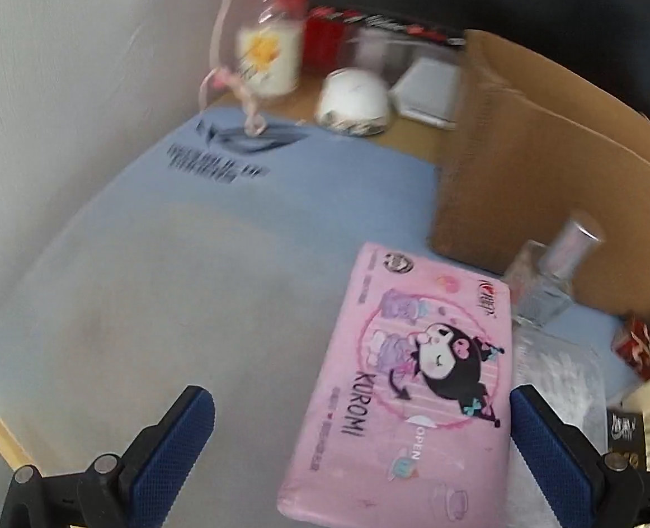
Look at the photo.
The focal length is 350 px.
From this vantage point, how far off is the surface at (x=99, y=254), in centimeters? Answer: The depth is 18.4 cm.
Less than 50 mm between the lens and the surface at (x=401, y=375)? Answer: No.
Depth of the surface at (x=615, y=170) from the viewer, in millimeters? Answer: I'd estimate 110 mm.
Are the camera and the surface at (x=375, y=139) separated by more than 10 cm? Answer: Yes.
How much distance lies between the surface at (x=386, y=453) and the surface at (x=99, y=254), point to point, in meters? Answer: It comes to 0.196 m.
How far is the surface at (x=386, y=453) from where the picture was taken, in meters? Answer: About 0.089 m.
